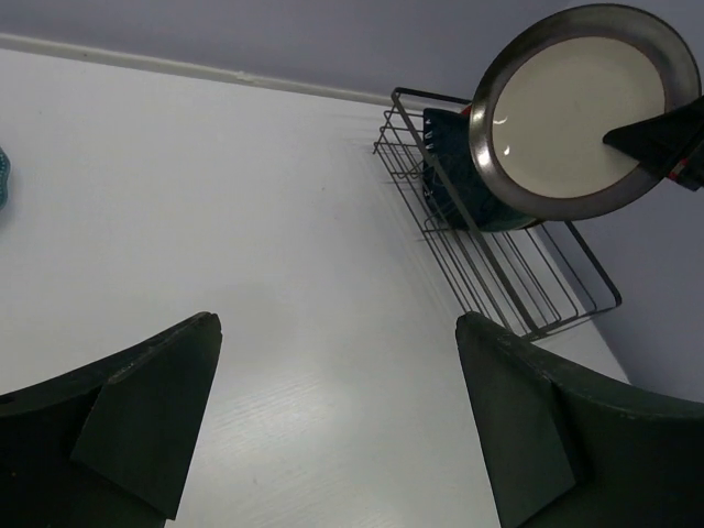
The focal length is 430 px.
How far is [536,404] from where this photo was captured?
0.287 ft

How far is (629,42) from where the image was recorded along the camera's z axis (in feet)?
1.40

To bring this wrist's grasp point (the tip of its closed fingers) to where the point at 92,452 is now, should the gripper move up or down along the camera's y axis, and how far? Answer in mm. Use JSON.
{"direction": "down", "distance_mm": 17}

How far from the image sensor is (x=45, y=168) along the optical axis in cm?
40.7

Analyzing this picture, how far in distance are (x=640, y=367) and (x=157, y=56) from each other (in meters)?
0.94

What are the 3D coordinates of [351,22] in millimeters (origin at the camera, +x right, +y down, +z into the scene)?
(-6, -380, 656)

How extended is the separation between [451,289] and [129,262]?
412mm

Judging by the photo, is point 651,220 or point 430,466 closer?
point 430,466

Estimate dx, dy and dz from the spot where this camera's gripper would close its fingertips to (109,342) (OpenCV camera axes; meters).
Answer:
(-0.200, 0.044, 0.207)

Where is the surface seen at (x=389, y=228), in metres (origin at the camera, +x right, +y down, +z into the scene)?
(0.050, -0.060, 0.618)

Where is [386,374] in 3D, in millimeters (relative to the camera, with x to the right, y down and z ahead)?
(35, 117, 483)

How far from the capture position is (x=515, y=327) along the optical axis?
642 mm

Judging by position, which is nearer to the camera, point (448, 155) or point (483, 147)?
point (483, 147)

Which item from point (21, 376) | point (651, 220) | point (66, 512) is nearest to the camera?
point (66, 512)

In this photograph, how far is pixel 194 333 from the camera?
0.13 m

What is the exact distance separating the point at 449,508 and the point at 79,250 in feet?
1.43

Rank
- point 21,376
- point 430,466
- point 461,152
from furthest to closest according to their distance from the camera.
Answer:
point 461,152 → point 430,466 → point 21,376

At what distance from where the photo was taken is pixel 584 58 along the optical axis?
45.0 centimetres

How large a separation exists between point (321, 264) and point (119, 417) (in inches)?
17.10

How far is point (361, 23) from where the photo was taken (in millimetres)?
664

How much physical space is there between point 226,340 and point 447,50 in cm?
67.5

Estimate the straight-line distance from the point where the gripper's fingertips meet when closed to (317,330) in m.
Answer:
0.32

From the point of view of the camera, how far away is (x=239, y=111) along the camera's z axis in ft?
1.93

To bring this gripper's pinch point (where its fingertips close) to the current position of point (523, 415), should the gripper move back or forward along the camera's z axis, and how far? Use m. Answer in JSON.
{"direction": "back", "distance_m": 0.055}

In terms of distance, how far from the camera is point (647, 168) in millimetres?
421

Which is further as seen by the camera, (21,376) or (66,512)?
(21,376)

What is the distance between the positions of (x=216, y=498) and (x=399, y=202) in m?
0.47
